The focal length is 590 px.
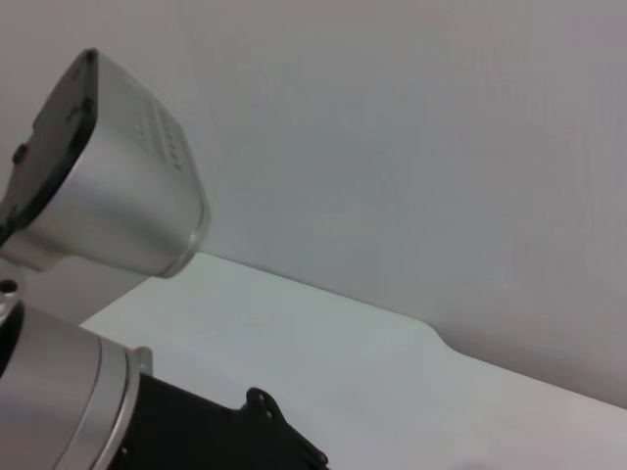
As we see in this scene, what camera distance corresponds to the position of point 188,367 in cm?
60.3

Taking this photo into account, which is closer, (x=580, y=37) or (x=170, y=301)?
(x=580, y=37)

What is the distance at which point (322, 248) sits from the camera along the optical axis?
0.636 metres

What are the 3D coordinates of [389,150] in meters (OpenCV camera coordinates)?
(0.060, -0.074, 0.510)

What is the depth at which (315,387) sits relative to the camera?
0.547 m

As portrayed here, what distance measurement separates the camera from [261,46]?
1.772ft

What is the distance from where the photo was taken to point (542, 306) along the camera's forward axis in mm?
497

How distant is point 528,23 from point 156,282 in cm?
54.3

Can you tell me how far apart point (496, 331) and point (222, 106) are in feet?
1.146

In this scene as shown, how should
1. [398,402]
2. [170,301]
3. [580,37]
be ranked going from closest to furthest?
[580,37] < [398,402] < [170,301]

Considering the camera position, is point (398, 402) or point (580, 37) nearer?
point (580, 37)

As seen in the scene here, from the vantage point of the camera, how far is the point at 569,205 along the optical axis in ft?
1.422

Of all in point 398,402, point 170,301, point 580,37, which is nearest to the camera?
point 580,37

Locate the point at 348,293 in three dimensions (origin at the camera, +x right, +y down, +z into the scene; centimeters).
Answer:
(3.1, 6.3, 65.1)

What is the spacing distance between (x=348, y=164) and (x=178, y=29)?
0.222 m

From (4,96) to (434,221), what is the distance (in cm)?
71.8

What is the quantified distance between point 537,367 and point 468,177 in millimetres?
192

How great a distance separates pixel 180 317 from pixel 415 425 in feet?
1.020

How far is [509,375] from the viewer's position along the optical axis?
1.704 feet

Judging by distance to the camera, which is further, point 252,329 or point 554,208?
point 252,329

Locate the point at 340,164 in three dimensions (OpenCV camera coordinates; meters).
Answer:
(0.019, -0.067, 0.556)

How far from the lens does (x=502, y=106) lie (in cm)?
42.6

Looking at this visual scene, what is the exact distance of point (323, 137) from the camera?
550 mm
